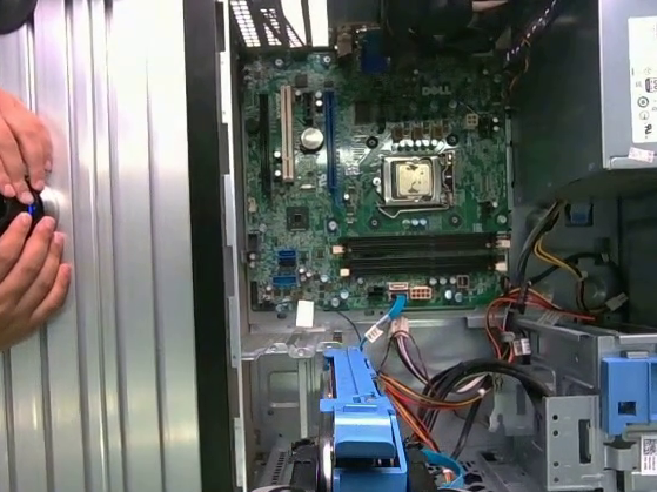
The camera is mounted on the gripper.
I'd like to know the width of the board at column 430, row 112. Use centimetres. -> 24.5 centimetres
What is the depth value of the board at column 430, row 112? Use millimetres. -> 434 millimetres
